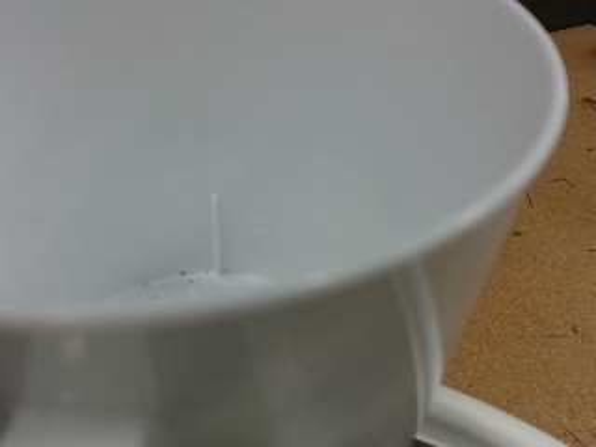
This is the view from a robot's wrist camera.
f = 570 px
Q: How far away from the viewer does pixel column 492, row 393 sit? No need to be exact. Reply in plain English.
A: The estimated depth of pixel column 492, row 393 from the camera is 0.40 m.
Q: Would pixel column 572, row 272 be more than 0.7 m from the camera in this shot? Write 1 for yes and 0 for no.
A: 0
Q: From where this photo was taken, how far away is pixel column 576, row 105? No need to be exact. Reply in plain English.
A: Pixel column 576, row 105 is at a depth of 0.76 m.
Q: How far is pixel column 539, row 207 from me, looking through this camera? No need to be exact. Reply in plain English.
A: From where the picture was taken, pixel column 539, row 207 is about 0.58 m away.
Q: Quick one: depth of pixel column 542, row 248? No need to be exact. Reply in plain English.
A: Pixel column 542, row 248 is at a depth of 0.53 m.
